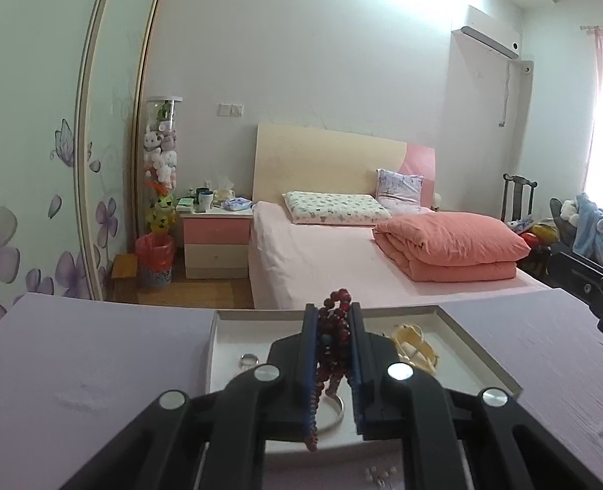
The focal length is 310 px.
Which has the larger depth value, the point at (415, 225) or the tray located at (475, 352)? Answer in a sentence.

Out of the point at (415, 225) and the tray located at (475, 352), the one further from the camera is the point at (415, 225).

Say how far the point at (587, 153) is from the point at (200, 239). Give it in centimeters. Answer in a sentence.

A string stretched from the point at (587, 153) to the point at (200, 239) would measure 319.0 cm.

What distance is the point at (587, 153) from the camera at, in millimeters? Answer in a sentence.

Seen from the camera, the point at (587, 153) lies at a depth of 1714 mm.

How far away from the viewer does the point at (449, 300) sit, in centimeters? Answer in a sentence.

The point at (449, 300) has a depth from the camera of 114.8 cm.

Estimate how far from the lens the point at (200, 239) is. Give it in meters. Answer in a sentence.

The point at (200, 239) appears at a camera distance of 1.905 m.

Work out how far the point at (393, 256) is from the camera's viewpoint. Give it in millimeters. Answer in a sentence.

The z-distance from the camera to the point at (393, 256) is 1479 mm.

